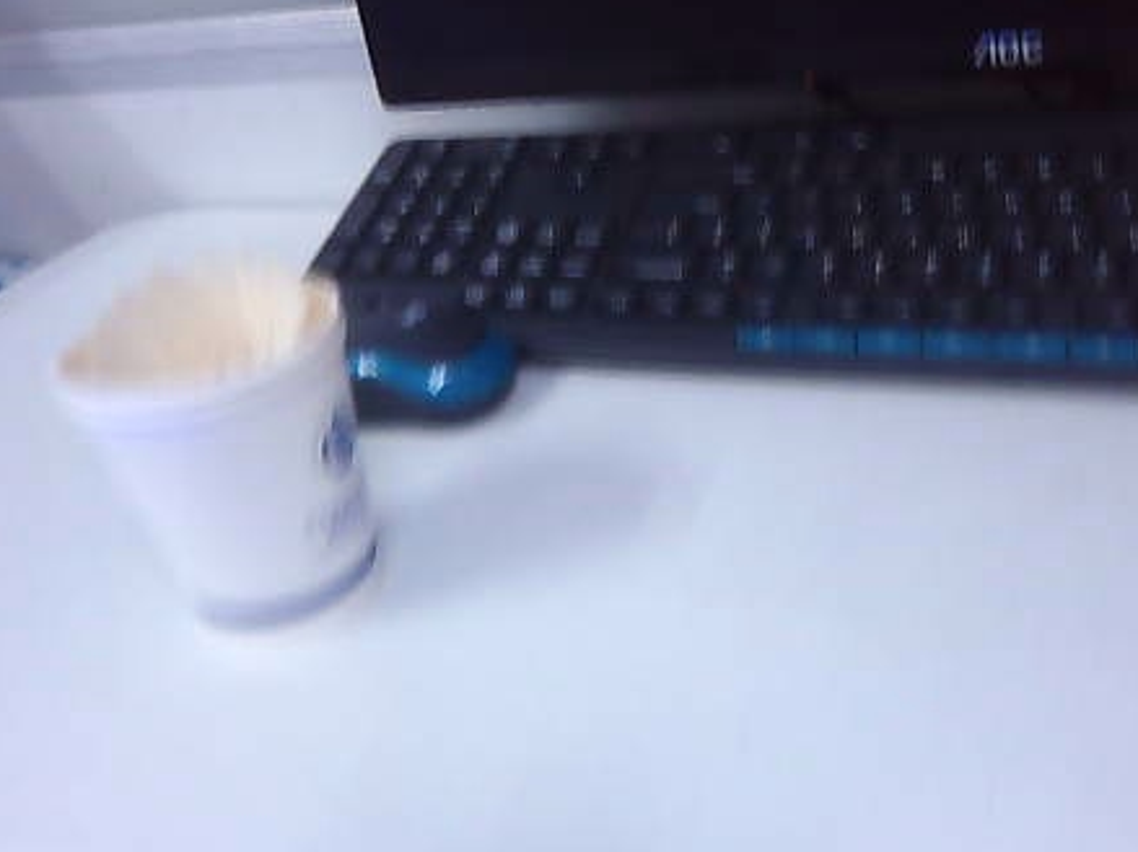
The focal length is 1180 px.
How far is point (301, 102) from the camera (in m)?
0.662
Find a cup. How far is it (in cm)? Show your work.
Position in the image: (232, 446)
Opposite edges: (137, 503), (349, 364)
Span in the image = sqrt((349 - 137)^2 + (503 - 364)^2) = 254 px
Physical span ≈ 6.7 cm
Distance from the camera = focal length * physical span / span in the image = 1180 * 6.7 / 254 = 31.1 cm
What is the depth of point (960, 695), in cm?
29.1
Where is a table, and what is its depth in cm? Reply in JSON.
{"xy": [869, 718], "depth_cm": 28.9}
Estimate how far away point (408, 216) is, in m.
0.535
